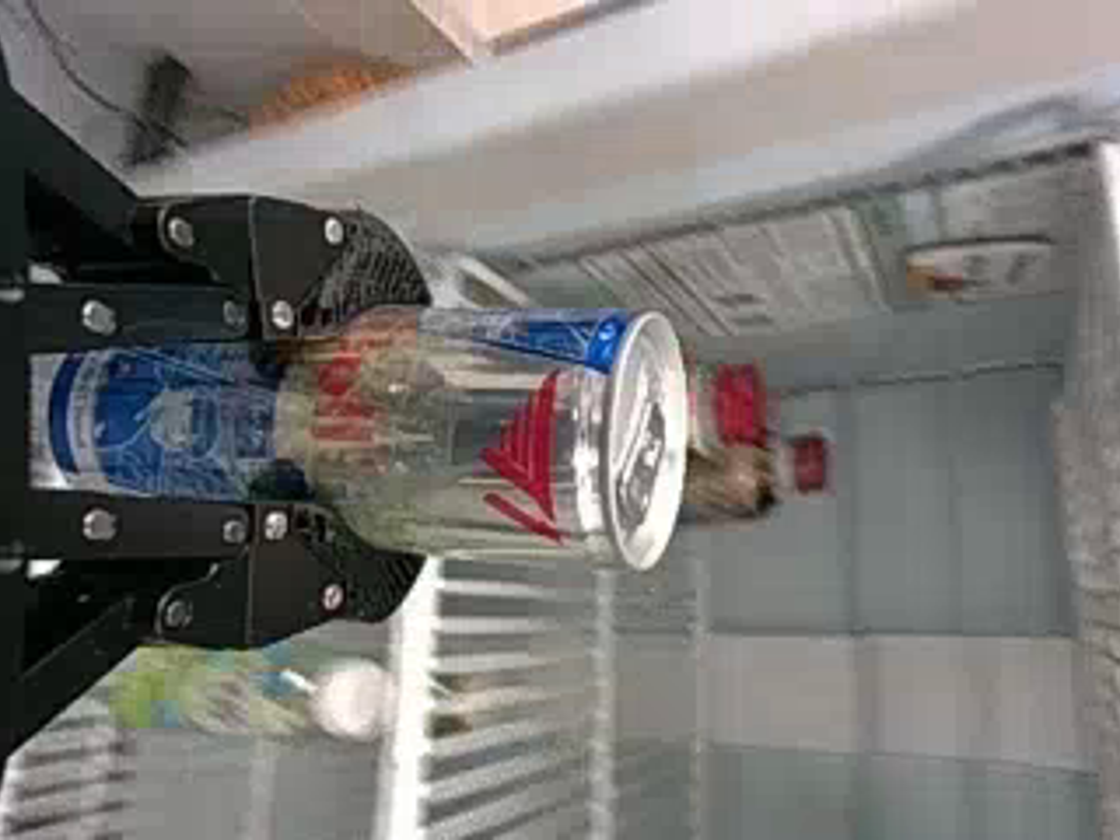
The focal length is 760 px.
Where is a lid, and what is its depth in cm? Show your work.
Pixel: (351, 687)
Edges: (351, 659), (351, 740)
Size in the image = 740 - 659 = 81 px
Physical size ≈ 4.3 cm
Depth = focal length * physical size / size in the image = 760 * 4.3 / 81 = 40.3 cm
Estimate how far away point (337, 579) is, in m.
0.15
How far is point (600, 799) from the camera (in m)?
0.43
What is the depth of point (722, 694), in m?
0.60
